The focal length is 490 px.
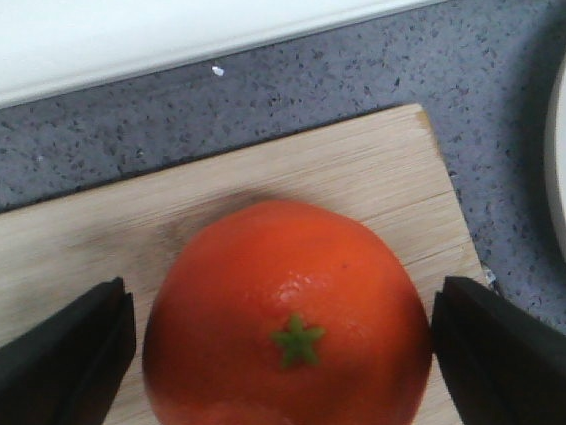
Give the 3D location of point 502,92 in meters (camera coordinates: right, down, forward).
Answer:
(0.090, -0.049, 0.201)

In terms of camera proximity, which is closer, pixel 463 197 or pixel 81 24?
pixel 81 24

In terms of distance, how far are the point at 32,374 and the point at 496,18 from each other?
210mm

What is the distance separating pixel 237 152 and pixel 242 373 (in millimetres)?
85

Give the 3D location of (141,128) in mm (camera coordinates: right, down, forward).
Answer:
(-49, -29, 168)

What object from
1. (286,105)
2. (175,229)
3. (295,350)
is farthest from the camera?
(286,105)

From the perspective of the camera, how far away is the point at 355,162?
0.549 ft

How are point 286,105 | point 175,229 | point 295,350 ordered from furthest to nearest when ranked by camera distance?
1. point 286,105
2. point 175,229
3. point 295,350

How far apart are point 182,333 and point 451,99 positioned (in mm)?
148

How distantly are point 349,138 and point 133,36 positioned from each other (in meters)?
0.083

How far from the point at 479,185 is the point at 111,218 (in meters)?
0.137

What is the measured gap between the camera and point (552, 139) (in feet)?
0.575

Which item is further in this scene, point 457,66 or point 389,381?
point 457,66

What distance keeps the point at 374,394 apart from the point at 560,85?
0.462 feet

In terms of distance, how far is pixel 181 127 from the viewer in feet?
0.562

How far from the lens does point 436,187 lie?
0.172 meters

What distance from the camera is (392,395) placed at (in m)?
0.096

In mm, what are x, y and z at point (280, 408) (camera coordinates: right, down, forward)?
(0, 36, 91)

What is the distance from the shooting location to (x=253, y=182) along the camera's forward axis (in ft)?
0.525

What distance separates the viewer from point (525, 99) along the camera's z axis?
20.2 cm

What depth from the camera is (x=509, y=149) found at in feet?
0.650

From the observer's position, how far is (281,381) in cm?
9.1

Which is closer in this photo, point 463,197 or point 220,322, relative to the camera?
point 220,322
